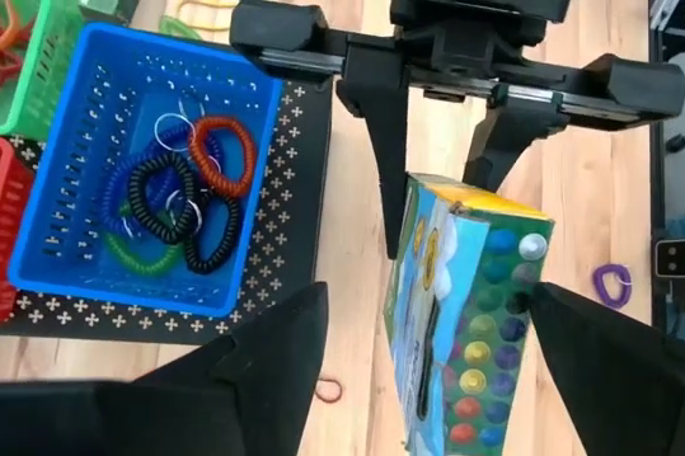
Question: Distance from the end of the fingers to the similar box seen at [474, 236], please.
Answer: 2.5 cm

Question: How far ahead, along the approach direction, is the red basket seen at [10, 178] from the gripper fingers?
Answer: 11.8 cm

Question: Checking alignment with the green basket seen at [22, 103]: does the arm go left or right?
Answer: left

Question: The blue basket seen at [137, 70] is the target. How far do I shift sideways and vertically to align?
Answer: 17.7 cm to the left / 6.4 cm up

Question: What two moves in the plane normal to the approach direction would put the TCP in line with the red basket seen at [10, 178]?
Answer: 21.8 cm to the left / 0.8 cm up

Question: Vertically, in the tool's frame, how far is it from the tool tip's line to the green basket seen at [22, 103]?
Answer: 4.6 cm up

Question: Tell me how much farther the gripper must advance to line up with the green basket seen at [22, 103].
Answer: 13.4 cm

